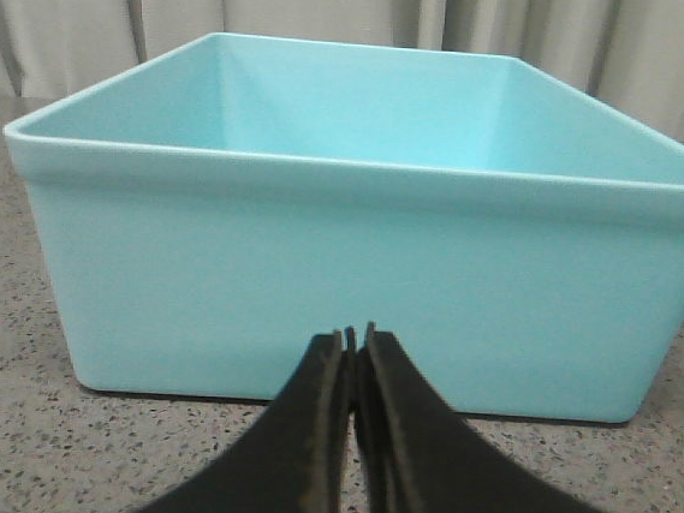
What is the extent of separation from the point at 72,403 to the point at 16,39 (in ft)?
1.81

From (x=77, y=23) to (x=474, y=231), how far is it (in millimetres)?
575

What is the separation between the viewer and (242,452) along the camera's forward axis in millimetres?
75

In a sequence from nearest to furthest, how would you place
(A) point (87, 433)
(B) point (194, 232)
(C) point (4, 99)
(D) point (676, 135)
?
(B) point (194, 232) → (A) point (87, 433) → (C) point (4, 99) → (D) point (676, 135)

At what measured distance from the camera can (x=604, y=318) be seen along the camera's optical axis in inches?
7.98

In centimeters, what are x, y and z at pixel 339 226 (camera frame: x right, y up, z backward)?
(-0.1, 1.0, -18.7)

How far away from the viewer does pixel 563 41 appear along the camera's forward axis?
645mm

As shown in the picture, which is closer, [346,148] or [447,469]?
[447,469]

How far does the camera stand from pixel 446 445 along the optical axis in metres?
0.08

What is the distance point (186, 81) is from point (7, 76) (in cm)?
39.7

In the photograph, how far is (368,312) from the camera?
0.20 m

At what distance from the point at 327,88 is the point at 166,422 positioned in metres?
0.32

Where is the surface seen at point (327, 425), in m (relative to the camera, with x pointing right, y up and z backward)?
(-0.002, -0.024, -0.087)

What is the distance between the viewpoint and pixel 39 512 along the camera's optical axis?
18.2 centimetres

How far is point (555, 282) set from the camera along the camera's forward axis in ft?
0.64

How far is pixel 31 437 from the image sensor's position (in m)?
0.21

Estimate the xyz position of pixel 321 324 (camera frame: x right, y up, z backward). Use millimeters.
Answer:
(-7, -24, -207)

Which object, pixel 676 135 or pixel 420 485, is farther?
pixel 676 135

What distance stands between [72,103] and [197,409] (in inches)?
4.71

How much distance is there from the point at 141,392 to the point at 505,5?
0.58 meters

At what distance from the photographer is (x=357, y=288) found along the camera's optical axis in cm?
19.9

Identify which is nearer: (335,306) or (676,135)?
(335,306)

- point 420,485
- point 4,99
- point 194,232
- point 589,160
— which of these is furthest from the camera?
point 4,99
